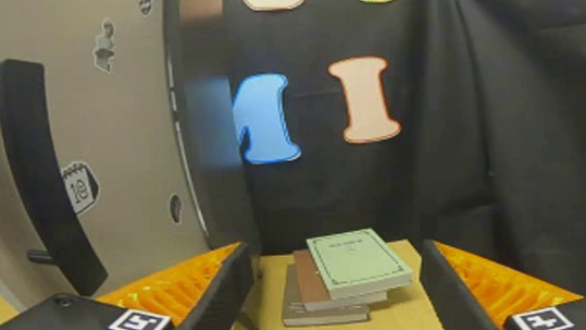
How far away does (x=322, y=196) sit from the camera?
103.8 cm

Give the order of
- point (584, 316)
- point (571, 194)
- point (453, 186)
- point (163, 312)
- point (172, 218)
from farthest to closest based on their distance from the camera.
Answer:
point (453, 186)
point (571, 194)
point (172, 218)
point (163, 312)
point (584, 316)

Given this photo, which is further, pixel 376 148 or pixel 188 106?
pixel 376 148

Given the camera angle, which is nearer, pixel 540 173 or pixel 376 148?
pixel 540 173

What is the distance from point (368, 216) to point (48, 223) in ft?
3.328

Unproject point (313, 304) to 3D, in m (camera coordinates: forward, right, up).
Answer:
(0.605, 0.033, -0.286)

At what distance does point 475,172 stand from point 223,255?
1023 mm

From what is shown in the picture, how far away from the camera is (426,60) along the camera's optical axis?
0.983 m

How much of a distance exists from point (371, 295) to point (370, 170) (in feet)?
1.683

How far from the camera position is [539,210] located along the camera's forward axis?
30.16 inches

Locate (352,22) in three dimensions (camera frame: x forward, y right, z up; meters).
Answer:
(0.974, 0.172, 0.480)

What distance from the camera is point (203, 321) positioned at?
10.1 cm

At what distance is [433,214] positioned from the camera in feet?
3.490

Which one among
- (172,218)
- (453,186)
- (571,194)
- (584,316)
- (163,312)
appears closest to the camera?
(584,316)

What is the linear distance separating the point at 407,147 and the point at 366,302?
59.5 cm

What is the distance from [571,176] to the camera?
668 millimetres

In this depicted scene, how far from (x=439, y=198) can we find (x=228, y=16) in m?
0.889

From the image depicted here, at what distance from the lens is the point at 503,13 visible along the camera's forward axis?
751 millimetres

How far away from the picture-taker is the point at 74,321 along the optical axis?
7.9 centimetres

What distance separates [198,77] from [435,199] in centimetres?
85.5

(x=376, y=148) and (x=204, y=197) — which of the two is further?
(x=376, y=148)

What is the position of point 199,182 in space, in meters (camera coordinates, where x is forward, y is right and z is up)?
(0.453, -0.121, -0.025)

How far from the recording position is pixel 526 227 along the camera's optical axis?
809 millimetres
